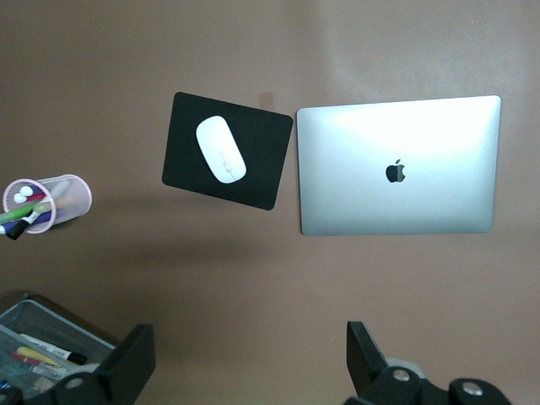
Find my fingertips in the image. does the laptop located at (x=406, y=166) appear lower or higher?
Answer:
higher
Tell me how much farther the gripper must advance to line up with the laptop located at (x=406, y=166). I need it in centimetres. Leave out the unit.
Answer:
36.1
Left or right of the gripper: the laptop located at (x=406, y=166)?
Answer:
right
